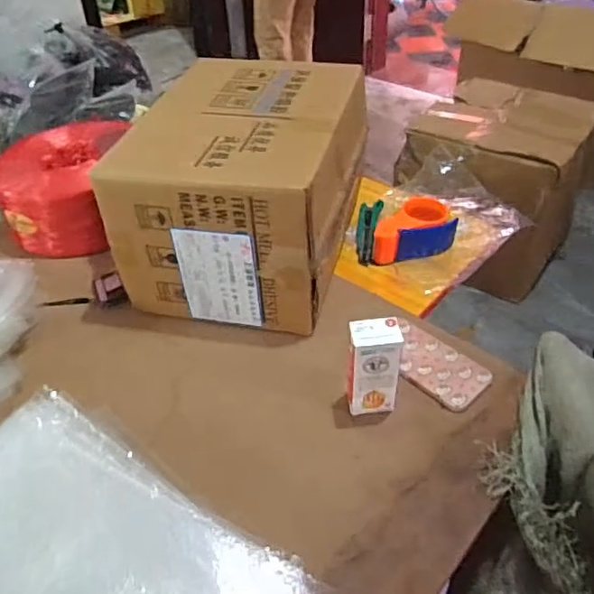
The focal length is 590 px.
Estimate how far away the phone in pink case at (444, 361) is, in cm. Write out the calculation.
Opposite edges: (398, 323), (492, 380)
Actual size ≈ 14.7 cm
Size in pixels = √((492 − 398)² + (380 − 323)²) = 110 px
Distance = focal length × actual size ÷ size in pixels = 590 × 14.7 ÷ 110 = 78.8 cm
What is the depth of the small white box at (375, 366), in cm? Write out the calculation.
Opposite edges: (376, 318), (375, 413)
Actual size ≈ 11.4 cm
Size in pixels = √((376 − 375)² + (413 − 318)²) = 95 px
Distance = focal length × actual size ÷ size in pixels = 590 × 11.4 ÷ 95 = 70.8 cm
